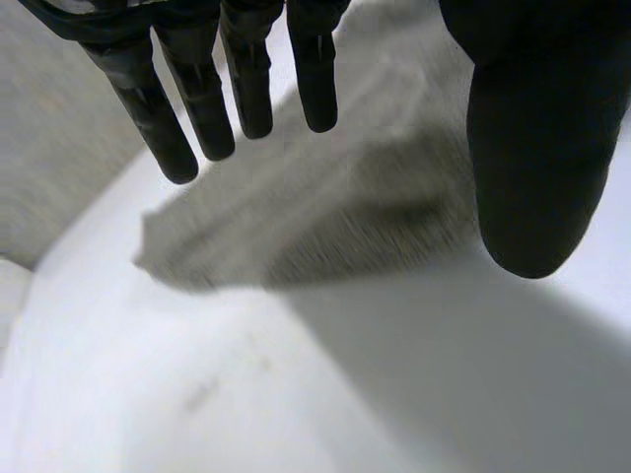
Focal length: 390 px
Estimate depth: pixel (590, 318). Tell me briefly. It's about 14.3 cm away.
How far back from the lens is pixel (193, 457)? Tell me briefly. 20.4 cm, roughly.
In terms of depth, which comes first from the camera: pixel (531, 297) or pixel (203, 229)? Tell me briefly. Pixel (531, 297) is closer.
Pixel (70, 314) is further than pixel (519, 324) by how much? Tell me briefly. That's about 27.3 cm.
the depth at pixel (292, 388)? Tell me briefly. It's 19.4 cm away.
